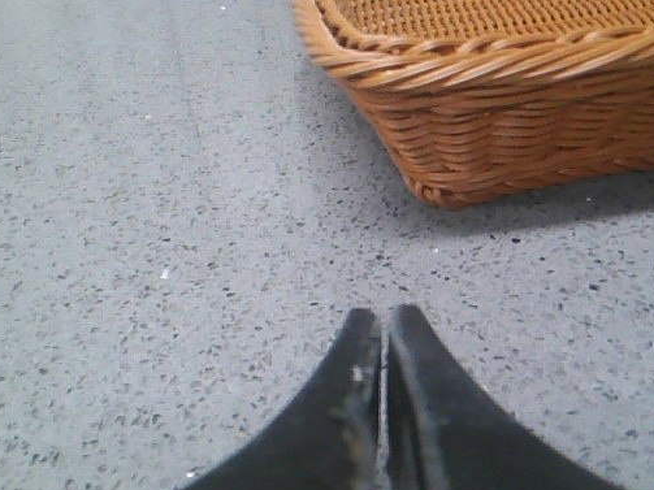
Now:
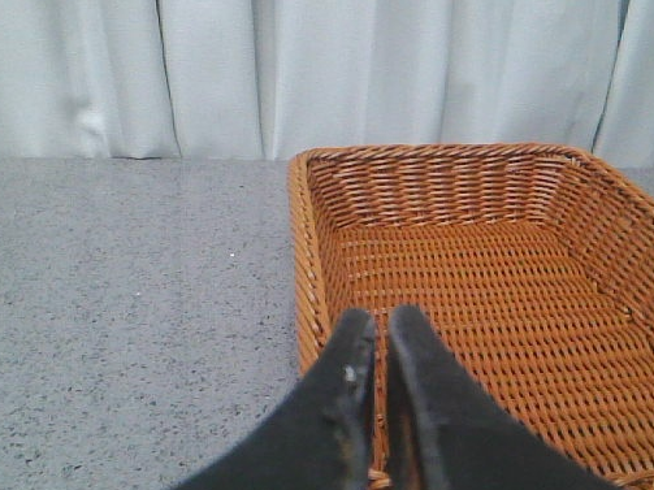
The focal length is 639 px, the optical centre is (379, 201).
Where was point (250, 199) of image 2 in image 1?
out of view
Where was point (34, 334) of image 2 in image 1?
[17, 81]
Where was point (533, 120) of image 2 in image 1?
out of view
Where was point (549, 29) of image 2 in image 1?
out of view
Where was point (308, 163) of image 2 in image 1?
out of view
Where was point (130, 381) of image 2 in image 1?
[123, 105]
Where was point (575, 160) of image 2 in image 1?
out of view
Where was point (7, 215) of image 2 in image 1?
out of view
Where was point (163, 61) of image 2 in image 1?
out of view
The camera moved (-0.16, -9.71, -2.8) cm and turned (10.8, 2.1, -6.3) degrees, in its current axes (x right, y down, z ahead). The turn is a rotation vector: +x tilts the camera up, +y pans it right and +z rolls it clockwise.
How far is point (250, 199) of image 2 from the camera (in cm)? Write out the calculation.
Match in image 1: out of view, so can't triangulate
Depth ~ 56.0 cm
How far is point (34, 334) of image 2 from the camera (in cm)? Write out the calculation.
Match in image 1: (17, 81)
Lens distortion: small
With the camera's turn undone = (17, 81) rotated by (-10.8, -2.1, 6.3) degrees = (3, 161)
Parallax in y = 161 - 334 = -173 px
Pixels from centre = 161 - 201 = -40 px
Depth = (focal length * move down - pixels from centre * move ahead) / parallax = (639 * (-9.71) - (-40) * (-2.8)) / (-173) = (-6204.69 - 112) / (-173) = -6316.69 / (-173) = 36.5 cm
